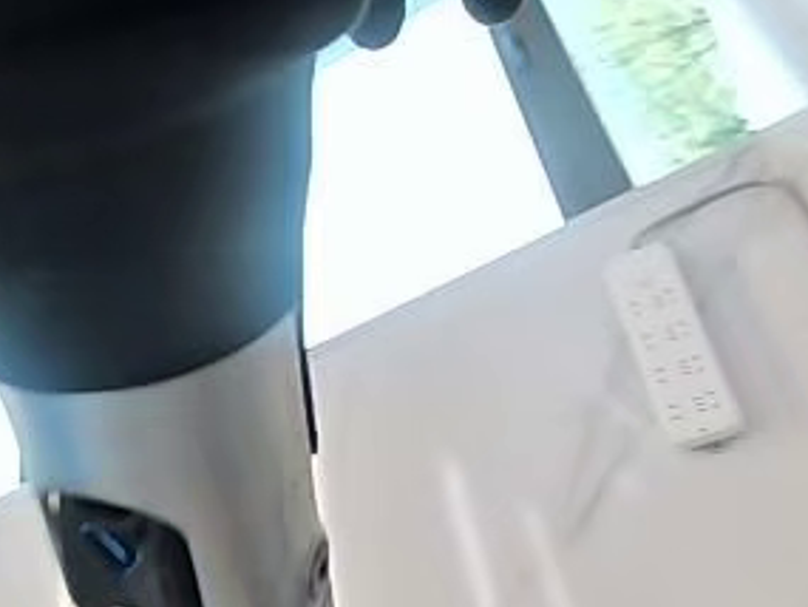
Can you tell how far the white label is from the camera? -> Around 83.1 cm
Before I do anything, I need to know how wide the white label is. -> Around 6.8 cm
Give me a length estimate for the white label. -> Around 21.7 cm
